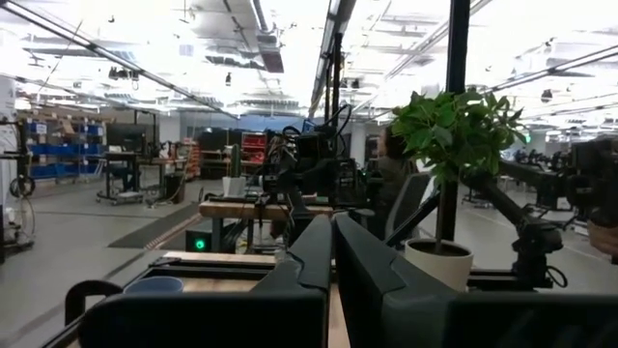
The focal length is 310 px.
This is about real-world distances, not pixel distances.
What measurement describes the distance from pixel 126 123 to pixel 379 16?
4487mm

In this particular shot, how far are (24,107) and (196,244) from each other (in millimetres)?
4726

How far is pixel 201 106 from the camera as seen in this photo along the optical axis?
18.082ft

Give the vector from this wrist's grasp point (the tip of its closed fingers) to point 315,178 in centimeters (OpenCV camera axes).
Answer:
(-0.2, -1.5, 52.7)

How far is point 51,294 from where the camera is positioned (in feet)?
7.509

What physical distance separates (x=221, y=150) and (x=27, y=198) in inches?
104.76

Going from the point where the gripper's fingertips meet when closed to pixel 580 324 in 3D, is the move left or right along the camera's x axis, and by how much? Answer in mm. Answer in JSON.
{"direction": "right", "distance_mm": 22}

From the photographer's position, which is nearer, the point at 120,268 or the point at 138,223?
the point at 120,268

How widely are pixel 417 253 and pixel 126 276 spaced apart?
2735 mm

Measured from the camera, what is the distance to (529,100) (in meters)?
5.068

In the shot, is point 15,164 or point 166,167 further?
point 166,167

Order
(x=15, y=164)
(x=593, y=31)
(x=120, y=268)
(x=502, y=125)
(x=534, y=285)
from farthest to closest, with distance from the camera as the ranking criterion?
(x=593, y=31) → (x=15, y=164) → (x=120, y=268) → (x=534, y=285) → (x=502, y=125)

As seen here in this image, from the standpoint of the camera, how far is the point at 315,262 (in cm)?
7.1

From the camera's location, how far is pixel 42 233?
3.563 m

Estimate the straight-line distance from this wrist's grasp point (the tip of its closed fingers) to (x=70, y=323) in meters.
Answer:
0.635

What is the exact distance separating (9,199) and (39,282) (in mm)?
1574

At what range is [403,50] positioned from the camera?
183.13 inches

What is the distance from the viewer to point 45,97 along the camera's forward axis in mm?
5163

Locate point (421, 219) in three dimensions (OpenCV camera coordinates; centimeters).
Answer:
(27.4, 10.8, 77.7)

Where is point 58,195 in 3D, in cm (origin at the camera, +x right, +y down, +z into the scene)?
(-432.1, 32.8, 528.1)

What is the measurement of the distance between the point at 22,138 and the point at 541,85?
7.269 metres

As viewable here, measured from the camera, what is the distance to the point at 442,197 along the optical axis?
62.0 cm

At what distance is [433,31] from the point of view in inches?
169.16

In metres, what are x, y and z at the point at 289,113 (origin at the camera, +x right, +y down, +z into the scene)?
(-0.384, -1.091, 5.436)

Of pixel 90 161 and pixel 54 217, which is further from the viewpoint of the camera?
pixel 90 161

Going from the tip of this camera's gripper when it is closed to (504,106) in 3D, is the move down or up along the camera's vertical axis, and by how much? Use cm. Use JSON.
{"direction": "up", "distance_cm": 15.2}

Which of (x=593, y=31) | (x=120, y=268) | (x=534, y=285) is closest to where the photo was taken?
(x=534, y=285)
